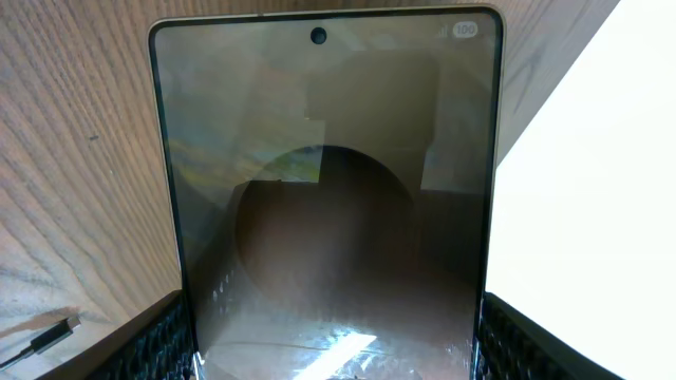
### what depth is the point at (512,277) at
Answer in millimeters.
617 mm.

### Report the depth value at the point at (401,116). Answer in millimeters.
78 mm.

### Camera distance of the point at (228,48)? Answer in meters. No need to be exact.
0.08 m.

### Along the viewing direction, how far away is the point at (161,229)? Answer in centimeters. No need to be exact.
24 cm.

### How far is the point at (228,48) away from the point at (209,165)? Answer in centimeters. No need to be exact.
3 cm.

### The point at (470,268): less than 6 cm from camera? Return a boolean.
False

